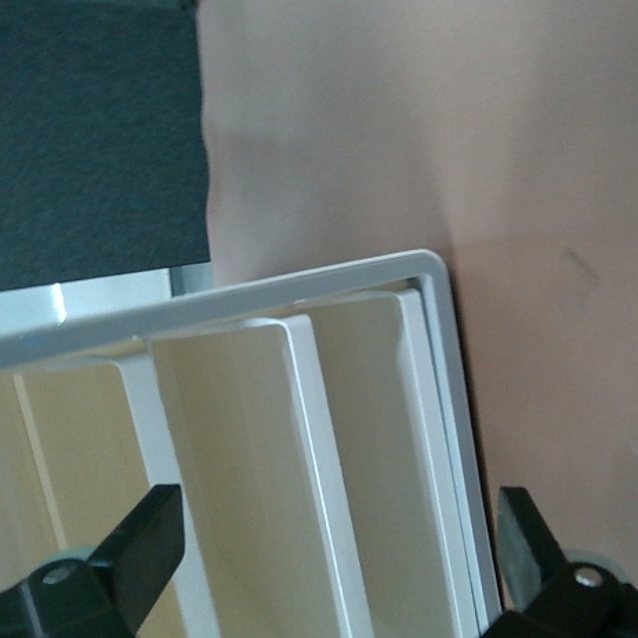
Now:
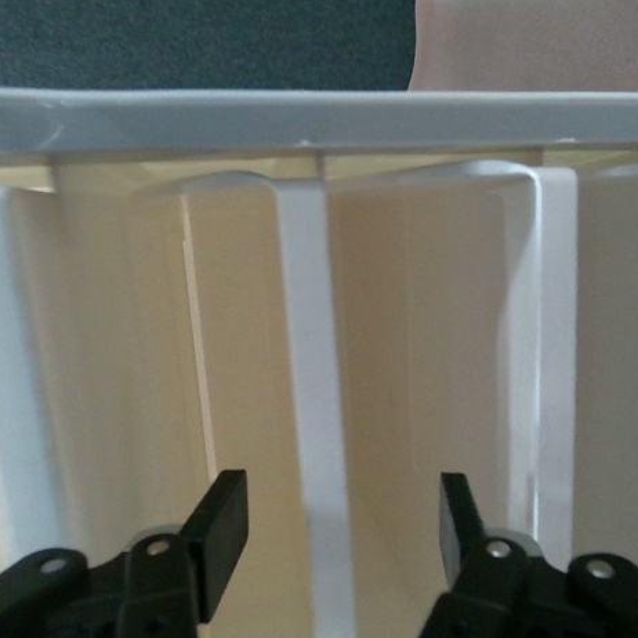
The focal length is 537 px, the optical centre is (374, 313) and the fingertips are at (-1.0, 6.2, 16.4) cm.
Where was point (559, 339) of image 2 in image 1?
[320, 418]
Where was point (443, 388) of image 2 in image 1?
[264, 459]
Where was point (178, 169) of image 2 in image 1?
[41, 362]
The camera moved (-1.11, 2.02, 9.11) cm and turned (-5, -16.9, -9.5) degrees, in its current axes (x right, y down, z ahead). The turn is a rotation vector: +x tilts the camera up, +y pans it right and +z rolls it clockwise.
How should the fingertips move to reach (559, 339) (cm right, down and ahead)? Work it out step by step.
In image 1: (320, 418)
Lens distortion: small
Corrected for the turn = (320, 418) rotated by (5, 16.9, 9.5) degrees = (466, 374)
Shift in x = 466 − 559 = -93 px
Pixels from centre = 466 − 374 = 92 px
Depth = (focal length × move right − pixels from centre × move ahead) ÷ shift = (537 × (-1.11) − 92 × 9.11) ÷ (-93) = (-596.07 − 838.12) ÷ (-93) = -1434.19 ÷ (-93) = 15.4 cm
Right of the camera = (x − centre x) × depth ÷ focal length = (559 − 374) × 15.4 ÷ 537 = 5.3 cm
Down from the camera = (y − centre y) × depth ÷ focal length = (339 − 313) × 15.4 ÷ 537 = 0.7 cm
Offset = (right, down, depth) − fingertips = (5.3, 0.7, 15.4) − (-1.0, 6.2, 16.4) = (6.3, -5.5, -1.0) cm
Is that point where the fingertips would close? no
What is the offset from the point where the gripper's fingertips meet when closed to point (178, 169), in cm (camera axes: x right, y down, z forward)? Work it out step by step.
In image 1: (41, 362)
Lens distortion: small
Corrected for the turn = (41, 362) rotated by (5, 16.9, 9.5) degrees = (231, 275)
Shift in y = 275 − 169 = 106 px
Pixels from centre = 275 − 313 = -38 px
Depth = (focal length × move down − pixels from centre × move ahead) ÷ shift = (537 × 2.02 − (-38) × 9.11) ÷ 106 = (1084.74 − (-346.18)) ÷ 106 = 1430.92 ÷ 106 = 13.5 cm
Right of the camera = (x − centre x) × depth ÷ focal length = (178 − 374) × 13.5 ÷ 537 = -4.9 cm
Down from the camera = (y − centre y) × depth ÷ focal length = (169 − 313) × 13.5 ÷ 537 = -3.6 cm
Offset = (right, down, depth) − fingertips = (-4.9, -3.6, 13.5) − (-1.0, 6.2, 16.4) = (-3.9, -9.8, -2.9) cm
Is that point where the fingertips would close? no
